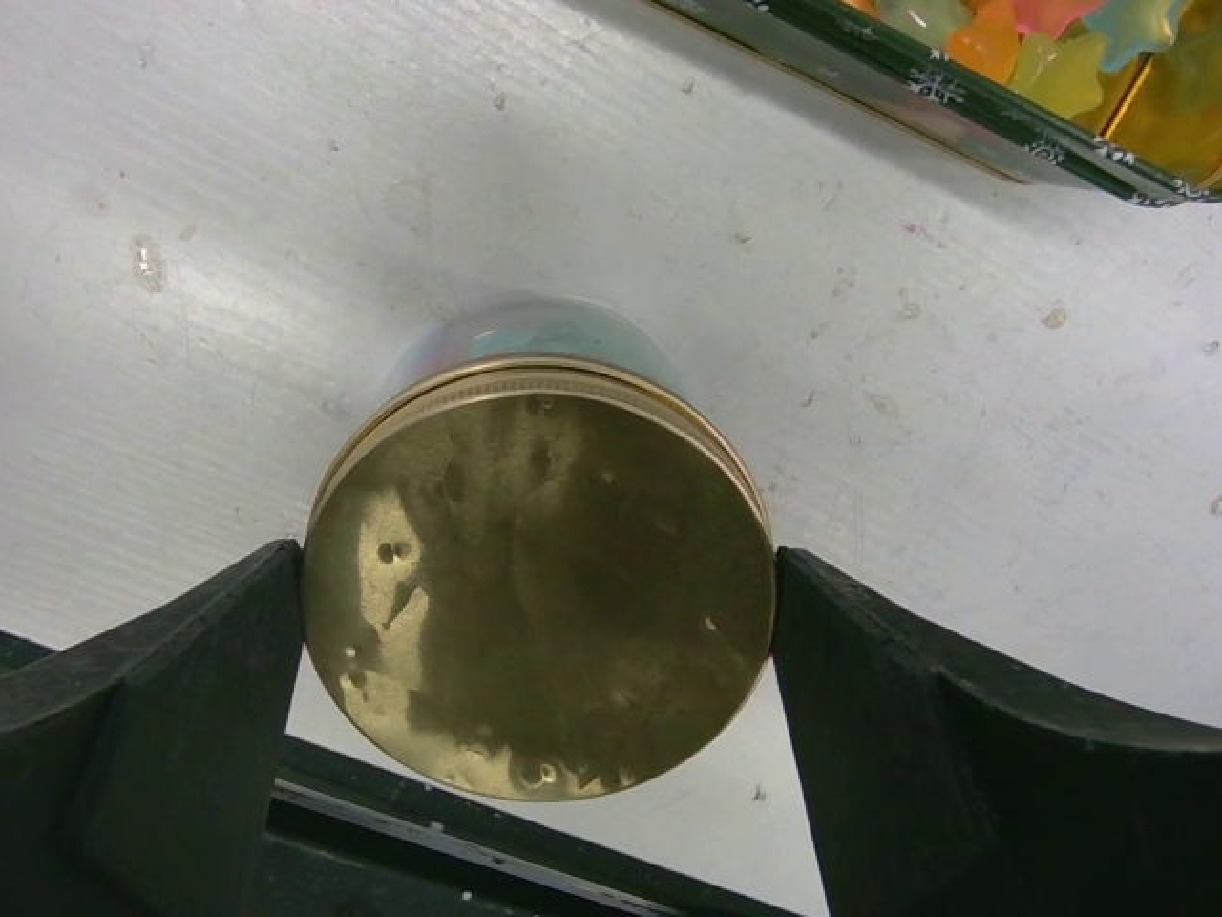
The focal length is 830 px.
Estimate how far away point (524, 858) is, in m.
0.258
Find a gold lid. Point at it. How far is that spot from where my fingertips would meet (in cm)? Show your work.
Where the fingertips would meet: at (536, 559), depth ~ 14.9 cm
Gold lid: at (539, 568), depth ~ 13.2 cm
Forward = object depth - fingertip depth = 13.2 - 14.9 = -1.7 cm
Right of the fingertips ~ 0.1 cm
Down from the fingertips ~ -0.1 cm
Distance = sqrt(forward**2 + right**2 + down**2) = sqrt((-1.7)**2 + 0.1**2 + (-0.1)**2) = 1.7 cm
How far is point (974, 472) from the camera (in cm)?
21.3
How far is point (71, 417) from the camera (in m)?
0.193
